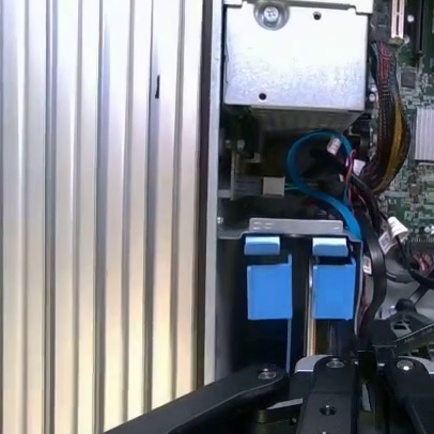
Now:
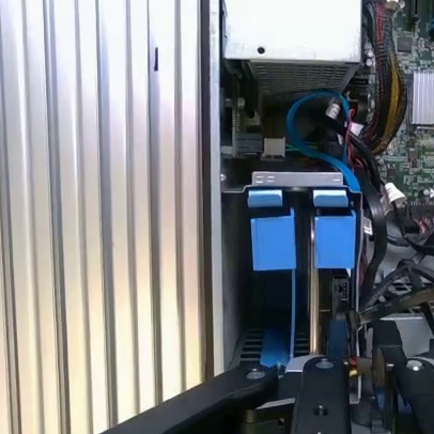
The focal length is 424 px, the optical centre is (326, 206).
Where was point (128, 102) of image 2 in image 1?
[128, 129]
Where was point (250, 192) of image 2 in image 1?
[247, 239]
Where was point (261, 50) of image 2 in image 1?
[262, 96]
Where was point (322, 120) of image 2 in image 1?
[323, 156]
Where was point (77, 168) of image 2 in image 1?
[73, 195]
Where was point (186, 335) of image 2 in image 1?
[178, 367]
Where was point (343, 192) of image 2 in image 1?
[343, 241]
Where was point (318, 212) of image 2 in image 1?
[316, 260]
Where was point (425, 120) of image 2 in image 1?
[428, 156]
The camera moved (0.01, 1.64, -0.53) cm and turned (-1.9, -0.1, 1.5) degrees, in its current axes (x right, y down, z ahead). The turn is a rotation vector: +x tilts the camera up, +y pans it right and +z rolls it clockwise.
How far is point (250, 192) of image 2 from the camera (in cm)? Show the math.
Match in image 1: (247, 239)
Lens distortion: small
Without the rotation = (247, 239) rotated by (1.9, 0.1, -1.5) degrees = (249, 227)
Shift in y = 227 - 192 = 35 px
Pixels from centre = 227 - 206 = 21 px
Depth = (focal length * move down - pixels from centre * move ahead) / shift = (424 * 1.64 - 21 * (-0.53)) / 35 = (695.36 - (-11.13)) / 35 = 706.49 / 35 = 20.2 cm
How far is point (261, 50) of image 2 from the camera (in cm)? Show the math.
Match in image 1: (262, 96)
Lens distortion: small
Without the rotation = (262, 96) rotated by (1.9, 0.1, -1.5) degrees = (259, 83)
Shift in y = 83 - 50 = 33 px
Pixels from centre = 83 - 206 = -123 px
Depth = (focal length * move down - pixels from centre * move ahead) / shift = (424 * 1.64 - (-123) * (-0.53)) / 33 = (695.36 - 65.19) / 33 = 630.17 / 33 = 19.1 cm
